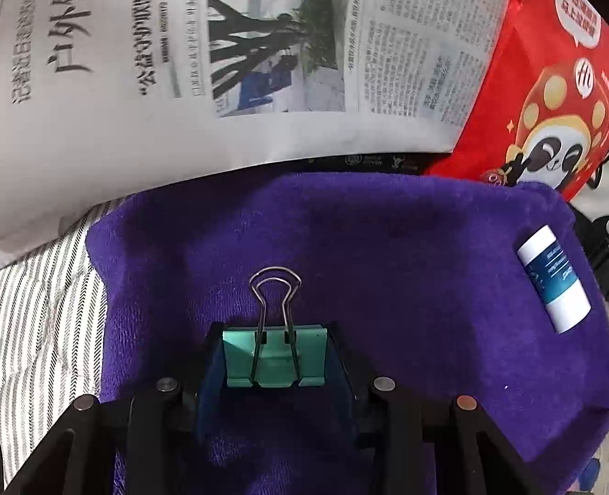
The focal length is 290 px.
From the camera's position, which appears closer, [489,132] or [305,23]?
[305,23]

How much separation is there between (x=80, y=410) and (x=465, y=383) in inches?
6.71

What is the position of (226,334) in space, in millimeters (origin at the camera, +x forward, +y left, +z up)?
(105, 30, -35)

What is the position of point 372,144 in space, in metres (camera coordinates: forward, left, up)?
(0.138, -0.036, 0.053)

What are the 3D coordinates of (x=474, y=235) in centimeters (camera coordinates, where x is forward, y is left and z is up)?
(17.6, -12.1, 0.9)

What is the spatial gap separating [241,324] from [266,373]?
27 millimetres

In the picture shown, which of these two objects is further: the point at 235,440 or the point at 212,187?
the point at 212,187

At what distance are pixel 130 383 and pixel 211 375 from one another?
3.1 centimetres

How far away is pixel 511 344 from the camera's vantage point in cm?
14.0

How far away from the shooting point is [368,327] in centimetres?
13.4

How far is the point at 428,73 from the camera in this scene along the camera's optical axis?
12.1cm

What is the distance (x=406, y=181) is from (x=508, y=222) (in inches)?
4.22

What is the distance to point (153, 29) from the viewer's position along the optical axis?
0.220ft

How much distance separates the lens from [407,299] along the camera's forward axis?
0.479 feet

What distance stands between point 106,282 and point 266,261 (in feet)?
0.255

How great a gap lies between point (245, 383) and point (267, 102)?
0.381 feet

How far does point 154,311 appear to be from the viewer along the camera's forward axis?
10.0 centimetres

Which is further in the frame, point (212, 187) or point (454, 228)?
point (454, 228)

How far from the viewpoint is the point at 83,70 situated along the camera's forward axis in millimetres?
54

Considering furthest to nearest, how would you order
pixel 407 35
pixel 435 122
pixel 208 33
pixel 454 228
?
pixel 454 228, pixel 435 122, pixel 407 35, pixel 208 33

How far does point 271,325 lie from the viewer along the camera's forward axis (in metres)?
0.127

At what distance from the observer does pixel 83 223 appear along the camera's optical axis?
0.486ft

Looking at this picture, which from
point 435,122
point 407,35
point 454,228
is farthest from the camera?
point 454,228
